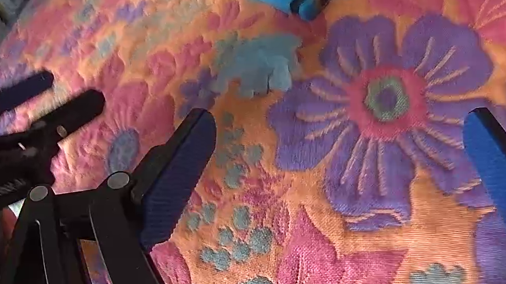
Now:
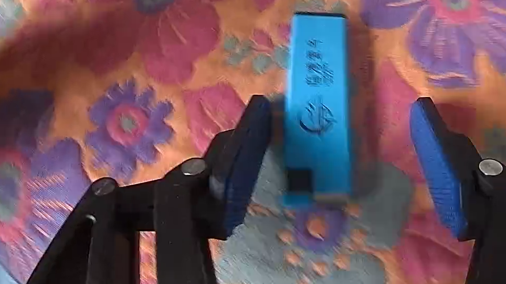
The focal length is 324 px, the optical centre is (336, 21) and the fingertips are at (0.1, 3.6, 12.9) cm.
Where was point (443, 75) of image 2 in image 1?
[364, 216]
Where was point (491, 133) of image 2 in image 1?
[423, 280]
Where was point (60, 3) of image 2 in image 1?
[61, 173]
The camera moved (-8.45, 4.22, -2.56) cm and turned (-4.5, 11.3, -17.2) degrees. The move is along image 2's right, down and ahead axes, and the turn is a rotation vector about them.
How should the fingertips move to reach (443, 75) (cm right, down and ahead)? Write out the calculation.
Match in image 1: (364, 216)
Lens distortion: large, but it has little effect on this depth
Corrected for the turn = (364, 216) rotated by (4.5, -11.3, 17.2) degrees = (247, 177)
Shift in x = 247 - 443 = -196 px
Pixels from centre = 247 - 336 = -89 px
Depth = (focal length * move right - pixels from centre * move ahead) / shift = (324 * (-8.45) - (-89) * (-2.56)) / (-196) = (-2737.8 - 227.84) / (-196) = -2965.64 / (-196) = 15.1 cm
Right of the camera: about 5.3 cm
Down from the camera: about 2.6 cm
From the fingertips = (right, down, depth) - fingertips = (5.3, 2.6, 15.1) - (0.1, 3.6, 12.9) = (5.2, -1.0, 2.2) cm
Between the fingers? no
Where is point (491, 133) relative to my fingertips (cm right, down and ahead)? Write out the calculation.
Match in image 1: (423, 280)
Lens distortion: too large to triangulate
Depth: about 12.7 cm
Right of the camera: about 6.9 cm
Down from the camera: about 5.0 cm
From the fingertips = (right, down, depth) - fingertips = (6.9, 5.0, 12.7) - (0.1, 3.6, 12.9) = (6.8, 1.4, -0.2) cm
Between the fingers? no
